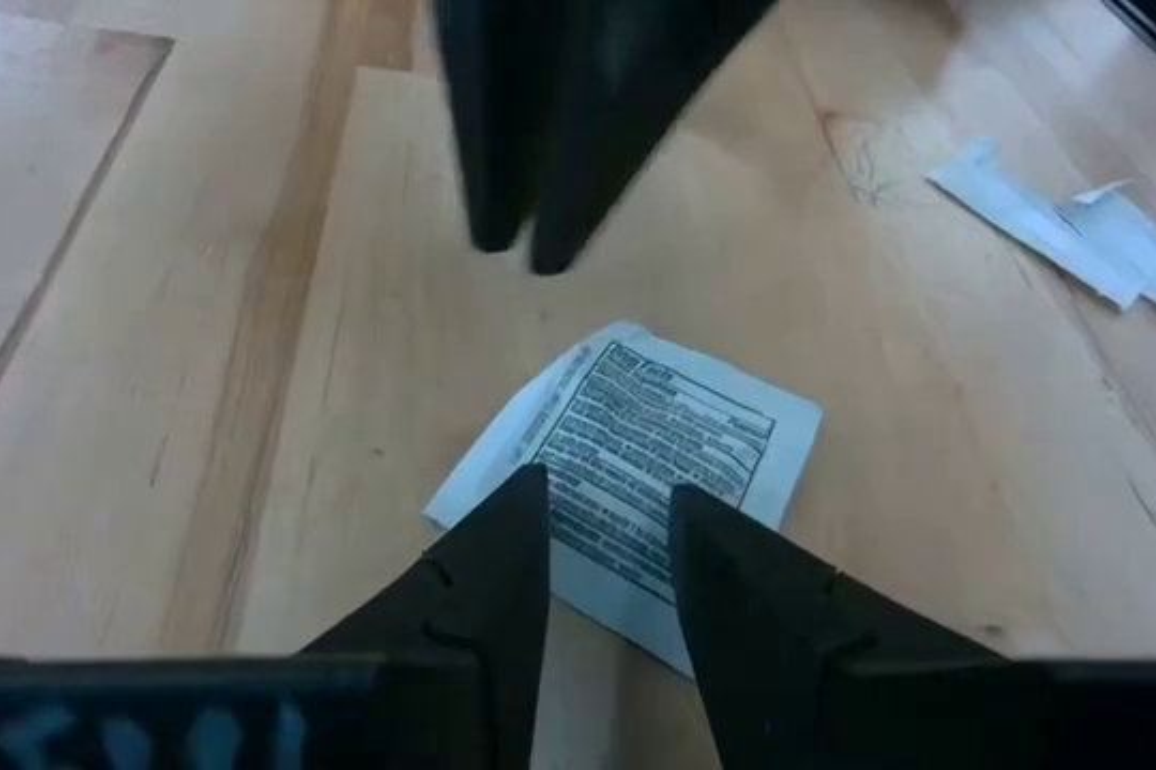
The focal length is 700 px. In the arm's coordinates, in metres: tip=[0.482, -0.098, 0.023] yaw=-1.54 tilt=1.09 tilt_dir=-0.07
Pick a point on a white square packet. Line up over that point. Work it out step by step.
White square packet: at (679, 428)
Spot straight below the gripper: (606, 517)
Error right in the image ≈ 0.014 m
Error up in the image ≈ 0.019 m
Image right, in the arm's axes = (cos(yaw), sin(yaw)) = (cos(-1.54), sin(-1.54)) = (0.031, -1.000)
Image up, in the arm's axes = (-sin(yaw), cos(yaw)) = (1.000, 0.031)
Move = error right × image right + error up × image up = 0.014 × (0.031, -1.000) + 0.019 × (1.000, 0.031) = (0.019, -0.013) m
Goal = tip + move = (0.482, -0.098) + (0.019, -0.013) = (0.501, -0.111) m
Distance to move = √(0.019² + (-0.013)²) = 0.023 m
Lined up to begin with (within 0.02 m)? 0.023 ≥ 0.02, so no
